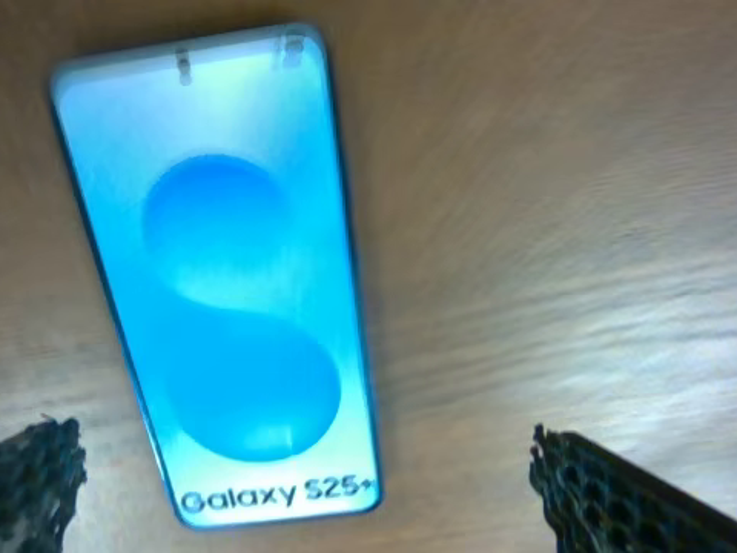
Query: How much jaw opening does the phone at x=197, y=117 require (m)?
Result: 0.077 m
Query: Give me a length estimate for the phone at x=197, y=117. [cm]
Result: 16.3 cm
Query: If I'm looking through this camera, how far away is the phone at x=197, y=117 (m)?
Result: 0.134 m
